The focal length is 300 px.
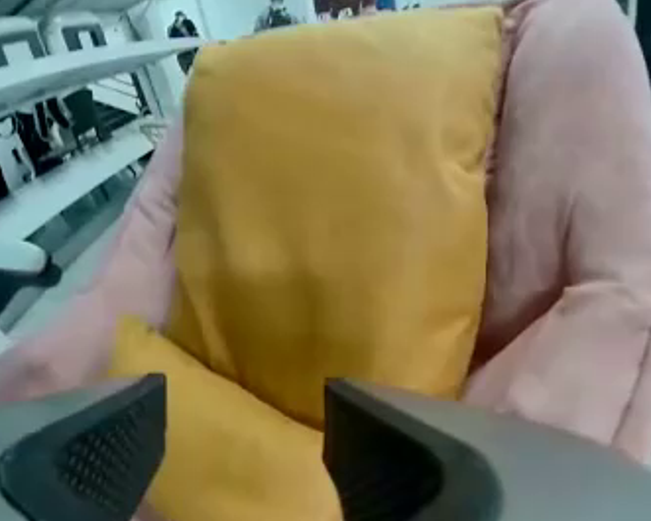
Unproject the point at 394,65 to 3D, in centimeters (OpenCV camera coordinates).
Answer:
(6.7, -16.4, 23.1)

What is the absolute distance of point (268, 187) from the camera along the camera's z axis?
0.875ft

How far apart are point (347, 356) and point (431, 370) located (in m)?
0.076

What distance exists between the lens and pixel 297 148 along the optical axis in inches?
9.97

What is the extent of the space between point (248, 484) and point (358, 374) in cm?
13.0

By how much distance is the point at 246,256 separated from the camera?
28.2 cm

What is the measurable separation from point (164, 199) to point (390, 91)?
0.348 metres

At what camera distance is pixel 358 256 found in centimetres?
24.7

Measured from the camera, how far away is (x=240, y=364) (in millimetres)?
298

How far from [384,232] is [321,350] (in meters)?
0.117

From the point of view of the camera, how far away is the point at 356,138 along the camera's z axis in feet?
0.781

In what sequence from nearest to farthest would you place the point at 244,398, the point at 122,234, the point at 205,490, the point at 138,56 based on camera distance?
the point at 205,490 → the point at 244,398 → the point at 122,234 → the point at 138,56

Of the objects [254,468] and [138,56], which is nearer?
[254,468]

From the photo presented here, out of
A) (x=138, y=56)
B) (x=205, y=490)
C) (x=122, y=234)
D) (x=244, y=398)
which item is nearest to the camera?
(x=205, y=490)

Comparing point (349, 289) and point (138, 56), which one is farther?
point (138, 56)

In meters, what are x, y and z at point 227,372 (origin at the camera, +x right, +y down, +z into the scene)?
(-0.102, 0.125, 0.301)

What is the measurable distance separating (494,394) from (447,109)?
232 mm

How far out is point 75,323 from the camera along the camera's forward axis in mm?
299

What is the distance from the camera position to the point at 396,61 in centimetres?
23.1

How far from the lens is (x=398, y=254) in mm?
239

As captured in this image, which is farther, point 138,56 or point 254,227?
point 138,56

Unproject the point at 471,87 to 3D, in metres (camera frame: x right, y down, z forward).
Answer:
(0.134, -0.145, 0.234)

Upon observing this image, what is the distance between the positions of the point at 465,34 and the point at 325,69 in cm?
14.0
